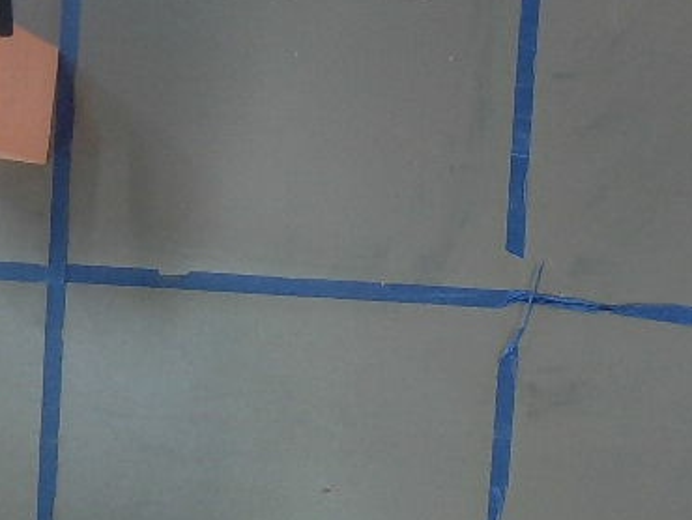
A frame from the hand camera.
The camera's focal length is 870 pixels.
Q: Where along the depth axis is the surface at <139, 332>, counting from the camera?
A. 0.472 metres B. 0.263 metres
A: A
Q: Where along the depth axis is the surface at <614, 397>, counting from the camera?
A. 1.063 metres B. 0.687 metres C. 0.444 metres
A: C
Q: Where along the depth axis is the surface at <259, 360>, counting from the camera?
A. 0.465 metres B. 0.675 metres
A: A
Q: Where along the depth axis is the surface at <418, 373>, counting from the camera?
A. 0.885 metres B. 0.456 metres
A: B
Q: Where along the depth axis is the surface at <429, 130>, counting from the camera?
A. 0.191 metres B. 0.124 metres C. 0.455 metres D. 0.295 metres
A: C
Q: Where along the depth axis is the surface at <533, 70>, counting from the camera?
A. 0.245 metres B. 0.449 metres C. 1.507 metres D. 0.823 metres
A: B
